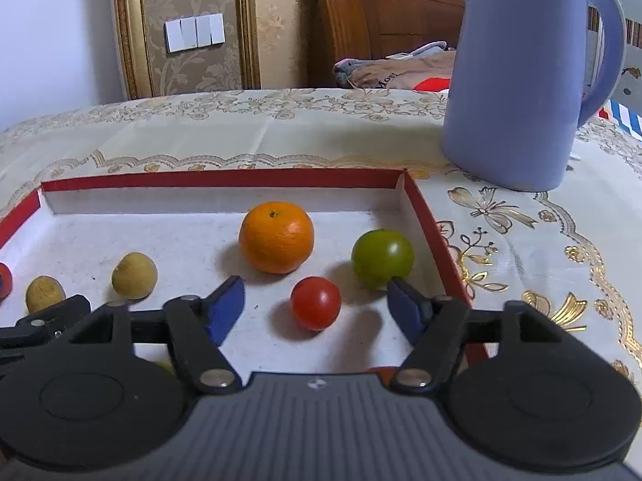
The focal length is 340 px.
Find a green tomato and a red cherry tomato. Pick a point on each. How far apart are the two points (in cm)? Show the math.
Green tomato: at (382, 258), depth ≈ 16.7 cm
Red cherry tomato: at (315, 303), depth ≈ 15.0 cm
Offset in the image plane ≈ 3.9 cm
Depth offset = 16.7 - 15.0 = 1.7 cm
Distance = sqrt(offset in the image plane^2 + depth offset^2) = sqrt(3.9^2 + 1.7^2) = 4.3 cm
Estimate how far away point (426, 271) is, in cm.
17.8
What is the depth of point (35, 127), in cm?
49.9
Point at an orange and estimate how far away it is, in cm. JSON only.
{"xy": [277, 237], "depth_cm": 17.6}
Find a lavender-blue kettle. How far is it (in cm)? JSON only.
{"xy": [518, 69], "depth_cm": 23.4}
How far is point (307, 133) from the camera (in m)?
0.37
